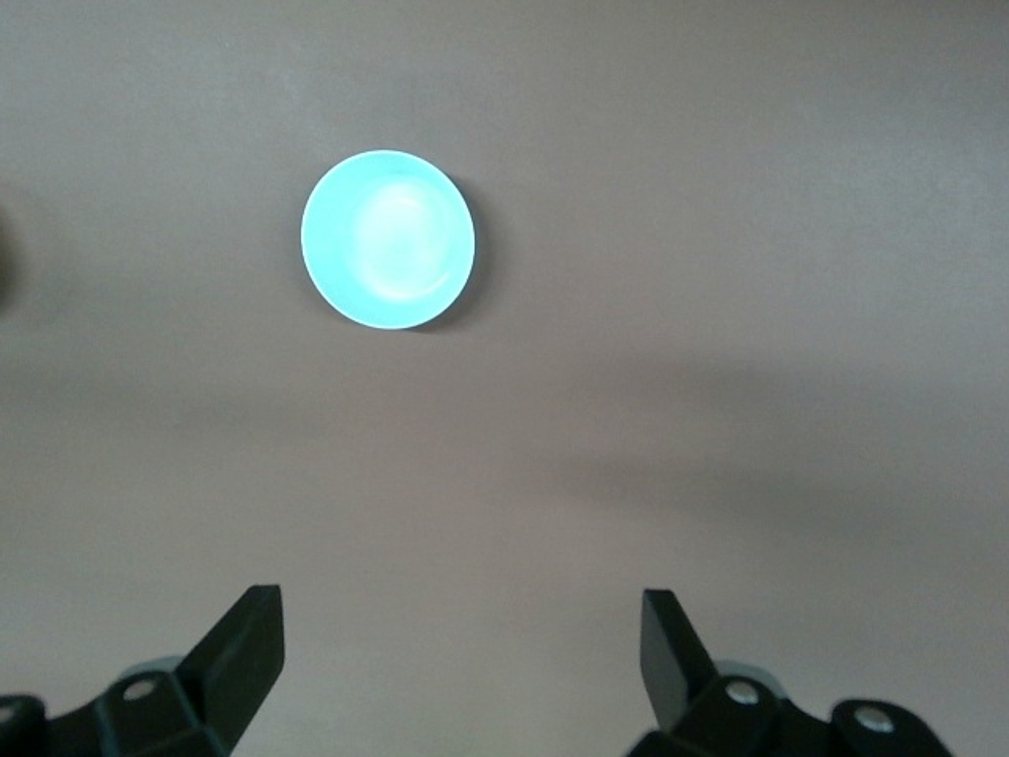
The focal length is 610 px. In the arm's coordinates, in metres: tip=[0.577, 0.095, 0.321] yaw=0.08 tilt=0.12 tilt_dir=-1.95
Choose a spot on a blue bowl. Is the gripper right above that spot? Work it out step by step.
Blue bowl: at (387, 224)
Spot straight below the gripper: (512, 364)
Gap right in the picture: about -0.093 m
Gap up in the picture: about 0.107 m
Picture right, in the arm's axes = (cos(yaw), sin(yaw)) = (cos(0.08), sin(0.08)) = (0.997, 0.080)
Picture up, in the arm's axes = (-sin(yaw), cos(yaw)) = (-0.080, 0.997)
Move = gap right * picture right + gap up * picture up = -0.093 * (0.997, 0.080) + 0.107 * (-0.080, 0.997) = (-0.101, 0.099) m
Goal = tip + move = (0.577, 0.095) + (-0.101, 0.099) = (0.476, 0.194) m
Length of the move = sqrt((-0.101)^2 + 0.099^2) = 0.141 m
Lined up (within 0.02 m)? 0.141 >= 0.02, so no
